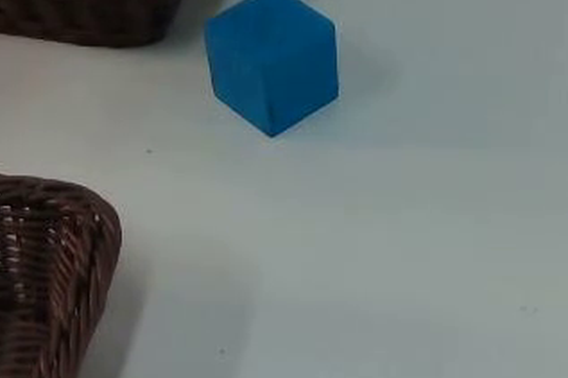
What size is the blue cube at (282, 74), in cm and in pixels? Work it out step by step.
Real size ≈ 6.8 cm
Edges: (241, 0), (306, 117)
Size in the image = √((306 − 241)² + (117 − 0)²) = 134 px
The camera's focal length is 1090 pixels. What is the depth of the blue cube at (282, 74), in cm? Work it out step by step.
Distance = focal length × real size ÷ size in the image = 1090 × 6.8 ÷ 134 = 55.3 cm
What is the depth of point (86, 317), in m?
0.422
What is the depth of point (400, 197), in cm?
54.2
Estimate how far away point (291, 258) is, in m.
0.517
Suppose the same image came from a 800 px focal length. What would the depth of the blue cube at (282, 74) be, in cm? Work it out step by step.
Distance = focal length × real size ÷ size in the image = 800 × 6.8 ÷ 134 = 40.6 cm
